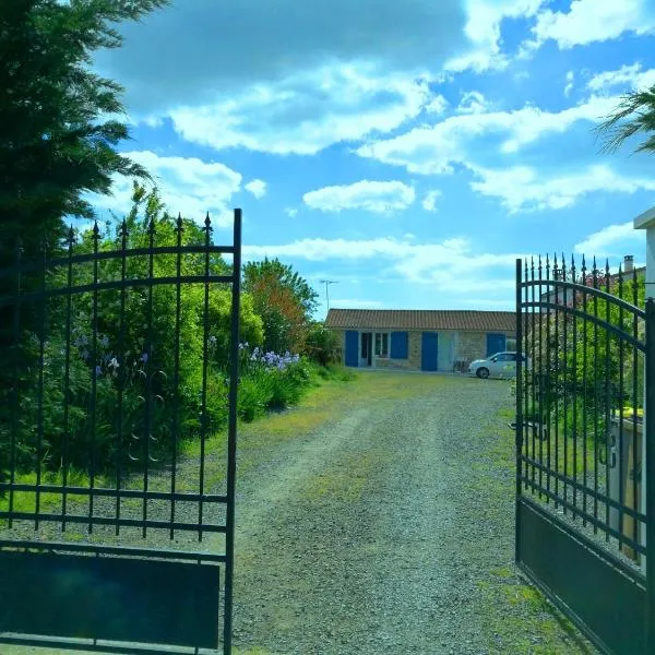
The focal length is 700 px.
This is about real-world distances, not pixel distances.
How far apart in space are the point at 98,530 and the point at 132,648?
9.61 feet

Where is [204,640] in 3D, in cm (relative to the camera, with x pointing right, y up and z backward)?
(-75, -191, -429)

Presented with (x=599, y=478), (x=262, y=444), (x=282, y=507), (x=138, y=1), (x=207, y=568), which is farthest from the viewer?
(x=262, y=444)

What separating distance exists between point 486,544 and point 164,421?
5.97 m

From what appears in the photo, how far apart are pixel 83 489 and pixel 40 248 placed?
2.16 m

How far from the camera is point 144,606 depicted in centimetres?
439

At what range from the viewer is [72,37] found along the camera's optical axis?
5.63m

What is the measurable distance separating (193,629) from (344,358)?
42092 millimetres

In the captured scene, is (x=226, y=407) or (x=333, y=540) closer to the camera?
(x=333, y=540)

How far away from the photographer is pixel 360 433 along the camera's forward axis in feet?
45.6

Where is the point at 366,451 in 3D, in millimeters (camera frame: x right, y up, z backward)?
(658, -2103, -11898)

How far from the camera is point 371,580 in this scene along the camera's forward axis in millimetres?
5641

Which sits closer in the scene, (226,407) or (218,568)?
(218,568)

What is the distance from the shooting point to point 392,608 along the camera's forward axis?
5066mm

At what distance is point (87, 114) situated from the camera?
19.6ft

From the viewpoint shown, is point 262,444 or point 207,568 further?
point 262,444

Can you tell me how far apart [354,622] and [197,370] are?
820 cm

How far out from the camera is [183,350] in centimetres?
1165

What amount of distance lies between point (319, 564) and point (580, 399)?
7.39 metres

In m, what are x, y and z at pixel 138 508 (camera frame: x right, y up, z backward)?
(-2.14, -2.04, -7.91)

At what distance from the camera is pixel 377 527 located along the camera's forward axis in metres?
7.20

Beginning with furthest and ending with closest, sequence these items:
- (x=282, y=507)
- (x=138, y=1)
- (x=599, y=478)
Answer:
(x=599, y=478) → (x=282, y=507) → (x=138, y=1)

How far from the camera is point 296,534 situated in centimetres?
694
